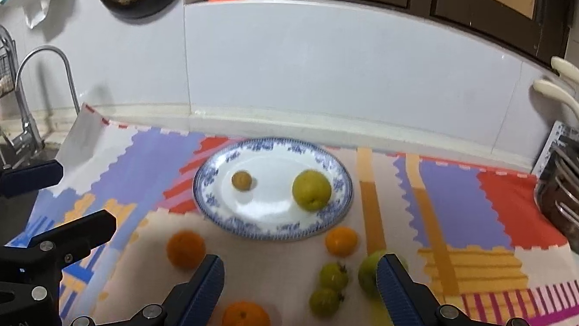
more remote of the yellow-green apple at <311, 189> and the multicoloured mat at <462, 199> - The multicoloured mat.
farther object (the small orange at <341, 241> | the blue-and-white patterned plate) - The blue-and-white patterned plate.
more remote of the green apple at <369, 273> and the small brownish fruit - The small brownish fruit.
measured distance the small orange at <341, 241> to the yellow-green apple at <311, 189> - 7 centimeters.
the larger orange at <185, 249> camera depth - 24 centimeters.
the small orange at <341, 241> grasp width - 4 centimeters.
